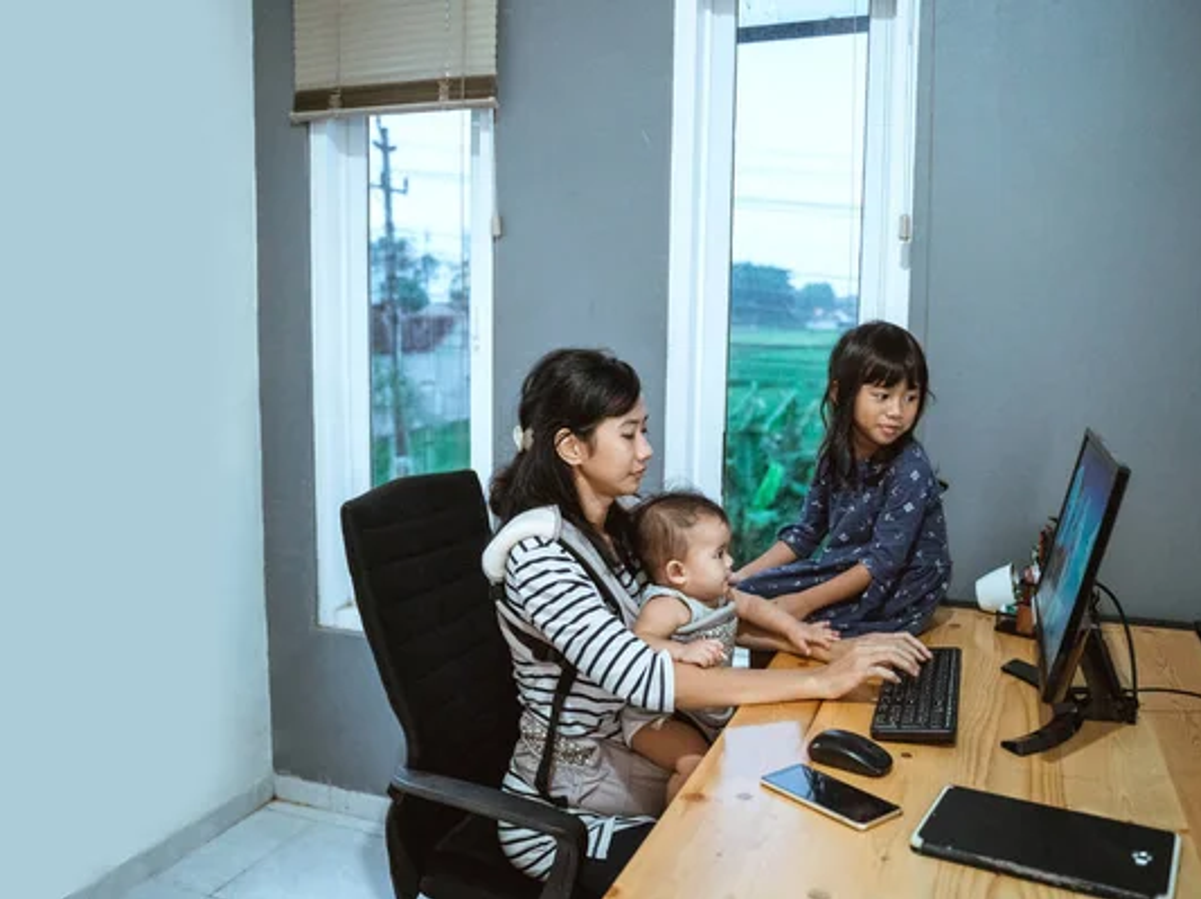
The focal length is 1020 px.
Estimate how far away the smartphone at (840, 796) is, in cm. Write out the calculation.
Edge pixels: (774, 771), (887, 821)
True size across the line of sight ≈ 14.8 cm
Size in the image = √((887 - 774)² + (821 - 771)²) = 124 px
Depth = focal length · true size / size in the image = 1020 · 14.8 / 124 = 121.7 cm
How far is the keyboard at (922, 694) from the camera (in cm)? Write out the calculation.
Edge pixels: (933, 647), (933, 745)
True size across the line of sight ≈ 14.5 cm
Size in the image = 745 - 647 = 98 px
Depth = focal length · true size / size in the image = 1020 · 14.5 / 98 = 150.9 cm
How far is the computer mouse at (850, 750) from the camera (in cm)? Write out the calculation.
Edge pixels: (809, 741), (892, 765)
True size across the line of sight ≈ 11.3 cm
Size in the image = √((892 - 809)² + (765 - 741)²) = 86 px
Depth = focal length · true size / size in the image = 1020 · 11.3 / 86 = 134.0 cm
